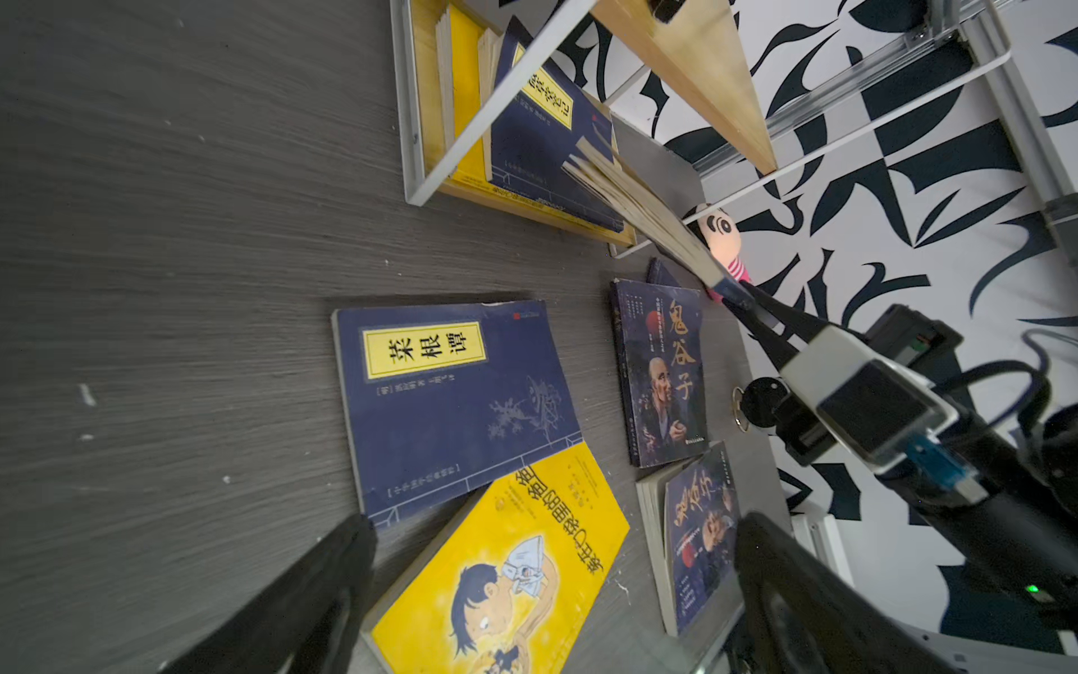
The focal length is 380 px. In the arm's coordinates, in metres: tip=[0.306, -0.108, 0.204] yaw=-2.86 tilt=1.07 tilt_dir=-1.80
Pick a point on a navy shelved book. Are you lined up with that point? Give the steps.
Navy shelved book: at (543, 158)
Where the gripper would land, going straight down: (330, 517)
Gap right in the picture ≈ 0.106 m
Gap up in the picture ≈ 0.286 m
Picture right, in the arm's axes = (cos(yaw), sin(yaw)) = (cos(-2.86), sin(-2.86)) = (-0.961, -0.278)
Picture up, in the arm's axes = (-sin(yaw), cos(yaw)) = (0.278, -0.961)
Move = gap right * picture right + gap up * picture up = 0.106 * (-0.961, -0.278) + 0.286 * (0.278, -0.961) = (-0.022, -0.304) m
Goal = tip + move = (0.306, -0.108) + (-0.022, -0.304) = (0.284, -0.412) m
Distance to move = sqrt((-0.022)^2 + (-0.304)^2) = 0.305 m
Lined up (within 0.02 m)? 0.305 >= 0.02, so no
